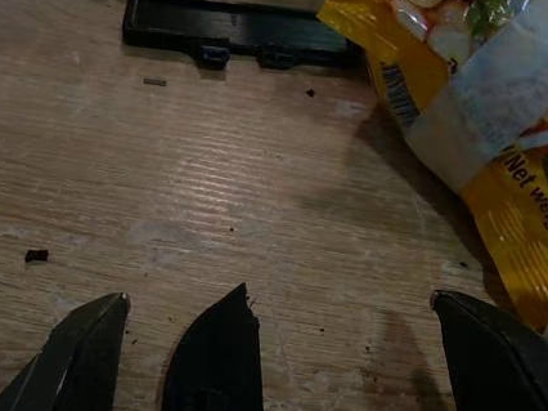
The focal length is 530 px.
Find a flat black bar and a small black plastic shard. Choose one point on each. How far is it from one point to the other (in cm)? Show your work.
Flat black bar: pixel (236, 27), depth ≈ 18.9 cm
Small black plastic shard: pixel (212, 378), depth ≈ 10.8 cm
Gap in the image plane ≈ 10.4 cm
Depth gap = 18.9 − 10.8 = 8.1 cm
Total distance = √(gap in the image plane² + depth gap²) = √(10.4² + 8.1²) = 13.2 cm
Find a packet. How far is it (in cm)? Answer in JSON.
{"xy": [525, 125], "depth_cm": 12.7}
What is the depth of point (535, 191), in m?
0.12
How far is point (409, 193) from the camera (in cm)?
15.5
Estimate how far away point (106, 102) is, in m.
0.16
